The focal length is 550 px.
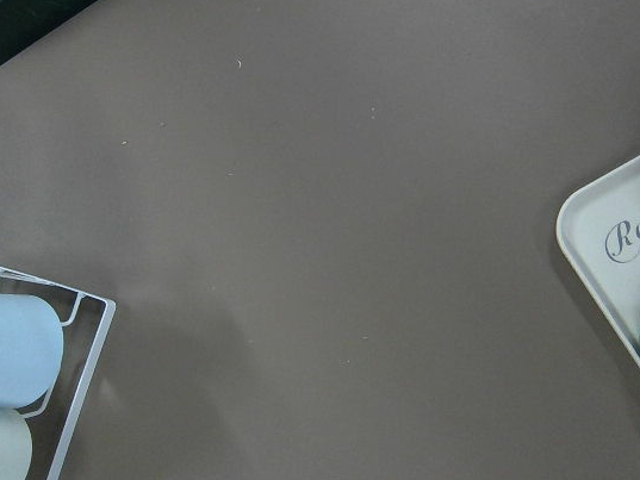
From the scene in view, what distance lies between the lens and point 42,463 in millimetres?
431

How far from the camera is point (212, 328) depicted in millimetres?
434

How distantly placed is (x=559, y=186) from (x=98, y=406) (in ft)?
1.297

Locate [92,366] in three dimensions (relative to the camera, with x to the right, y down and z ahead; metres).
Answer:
(-0.182, 0.101, 0.441)

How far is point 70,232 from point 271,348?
0.197 m

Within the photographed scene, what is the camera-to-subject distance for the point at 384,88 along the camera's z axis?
1.483 feet

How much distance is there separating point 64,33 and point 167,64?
10.5 centimetres

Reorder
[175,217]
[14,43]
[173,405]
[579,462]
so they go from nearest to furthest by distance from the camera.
1. [579,462]
2. [173,405]
3. [175,217]
4. [14,43]

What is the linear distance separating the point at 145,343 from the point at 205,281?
0.223 feet

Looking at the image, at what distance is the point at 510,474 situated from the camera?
1.263ft

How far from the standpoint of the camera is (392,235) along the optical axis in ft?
1.406

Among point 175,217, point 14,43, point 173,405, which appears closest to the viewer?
point 173,405

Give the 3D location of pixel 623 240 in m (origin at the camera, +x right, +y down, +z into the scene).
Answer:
(0.222, 0.000, 0.404)

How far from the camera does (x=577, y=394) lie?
1.276 ft

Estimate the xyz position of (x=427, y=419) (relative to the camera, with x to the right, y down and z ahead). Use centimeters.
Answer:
(7.8, 13.1, 39.9)

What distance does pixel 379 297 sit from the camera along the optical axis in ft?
1.381

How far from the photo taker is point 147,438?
424 millimetres

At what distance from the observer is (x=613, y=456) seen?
378 mm

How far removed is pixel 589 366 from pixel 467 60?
0.251 m

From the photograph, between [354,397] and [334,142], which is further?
[334,142]

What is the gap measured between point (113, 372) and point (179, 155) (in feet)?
0.603

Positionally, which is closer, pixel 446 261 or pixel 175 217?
pixel 446 261
